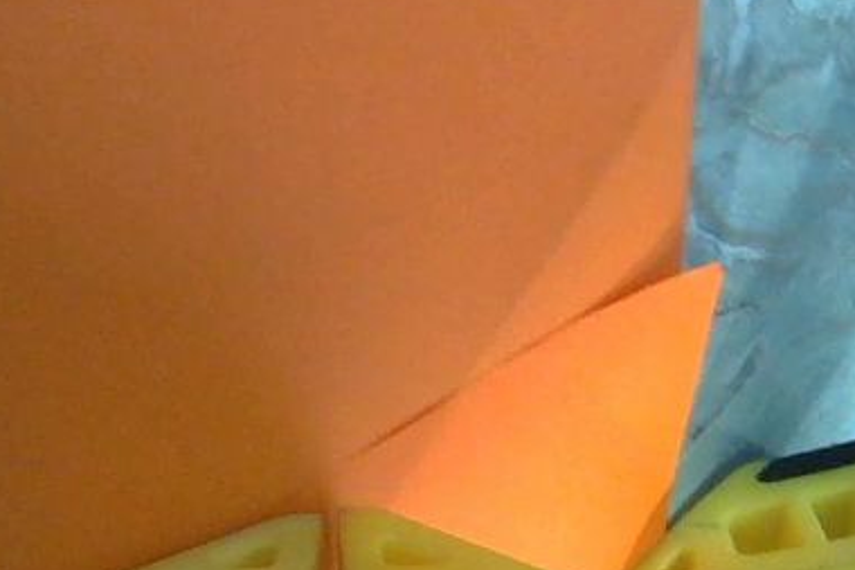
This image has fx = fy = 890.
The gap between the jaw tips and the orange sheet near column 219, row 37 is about 5.6 cm.
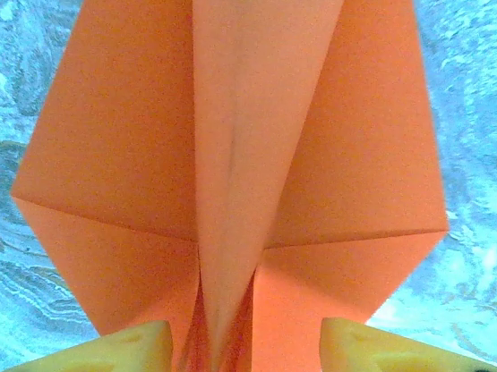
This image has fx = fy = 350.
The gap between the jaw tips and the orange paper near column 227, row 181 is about 4.7 cm.
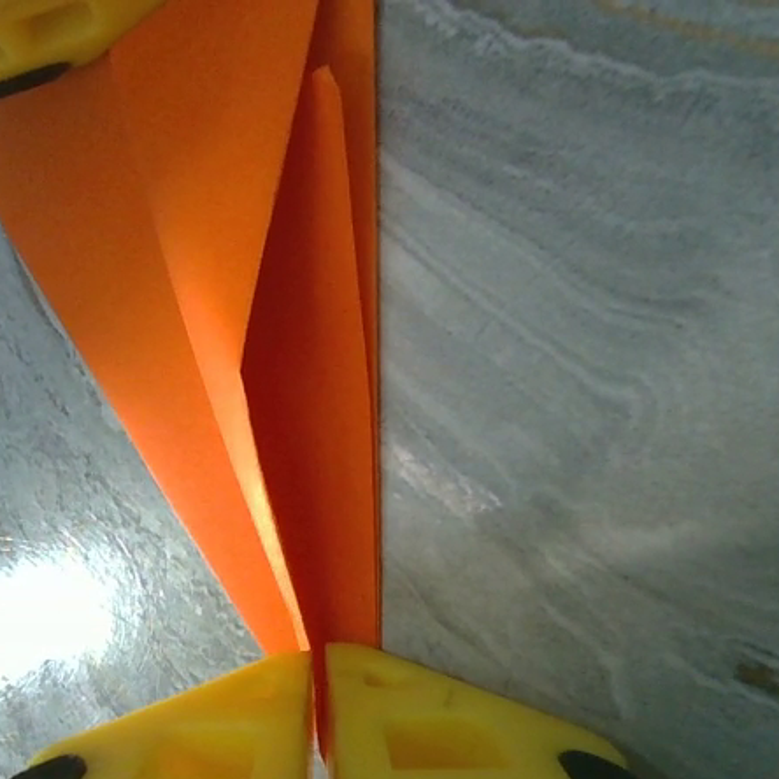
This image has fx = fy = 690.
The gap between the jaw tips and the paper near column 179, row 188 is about 7.2 cm.
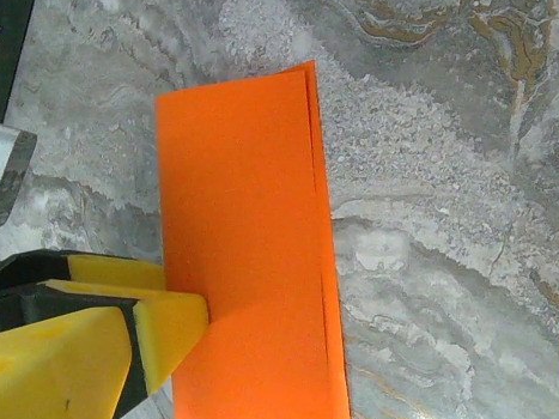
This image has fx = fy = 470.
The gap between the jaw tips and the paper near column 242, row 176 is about 13.3 cm.
